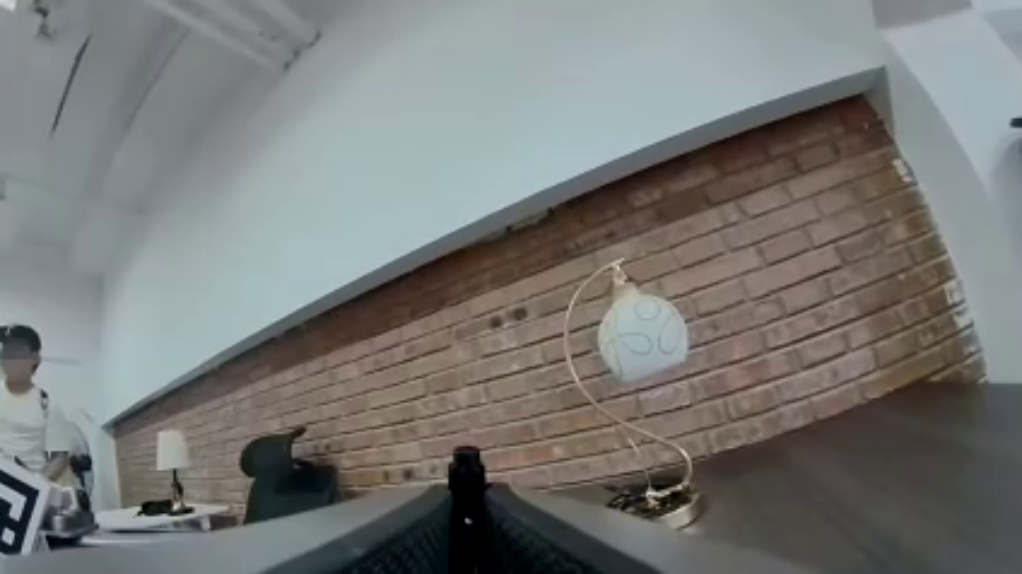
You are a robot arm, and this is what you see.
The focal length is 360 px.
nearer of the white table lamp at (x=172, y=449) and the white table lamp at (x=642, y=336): the white table lamp at (x=642, y=336)
